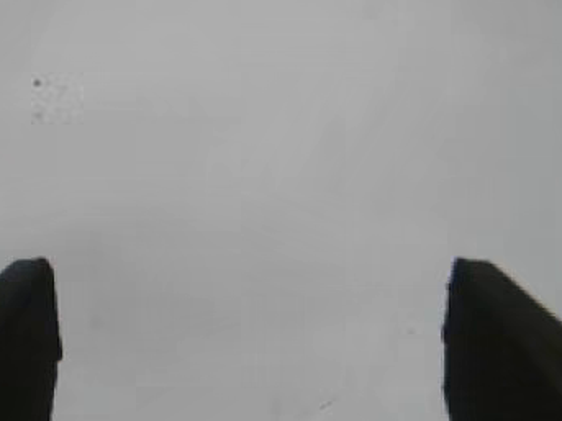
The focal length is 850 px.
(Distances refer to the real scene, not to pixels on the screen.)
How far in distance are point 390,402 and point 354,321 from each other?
34mm

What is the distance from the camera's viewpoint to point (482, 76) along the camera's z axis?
40.5 cm

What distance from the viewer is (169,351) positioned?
13.84 inches

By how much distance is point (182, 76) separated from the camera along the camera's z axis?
16.18 inches

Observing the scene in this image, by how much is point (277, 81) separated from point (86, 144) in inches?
3.81

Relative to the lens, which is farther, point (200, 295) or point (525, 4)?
point (525, 4)

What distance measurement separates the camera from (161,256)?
370 mm

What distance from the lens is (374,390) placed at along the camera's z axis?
1.122 ft

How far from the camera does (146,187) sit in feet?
1.262

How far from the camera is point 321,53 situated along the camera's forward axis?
0.414 meters

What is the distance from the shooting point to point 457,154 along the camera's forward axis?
0.387m

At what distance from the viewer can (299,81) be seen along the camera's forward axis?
0.407m

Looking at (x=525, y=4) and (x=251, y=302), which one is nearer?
(x=251, y=302)

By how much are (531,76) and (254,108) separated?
5.23 inches

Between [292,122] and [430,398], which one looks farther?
[292,122]

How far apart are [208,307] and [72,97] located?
128 mm

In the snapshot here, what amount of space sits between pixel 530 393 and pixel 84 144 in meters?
0.327

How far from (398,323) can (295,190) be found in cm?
7.4

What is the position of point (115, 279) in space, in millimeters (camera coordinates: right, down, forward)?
(-71, 29, 366)

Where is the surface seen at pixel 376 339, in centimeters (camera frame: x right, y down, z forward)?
(3.8, 5.2, 35.1)

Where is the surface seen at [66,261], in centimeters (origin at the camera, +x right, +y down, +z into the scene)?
(-9.4, 2.2, 37.0)
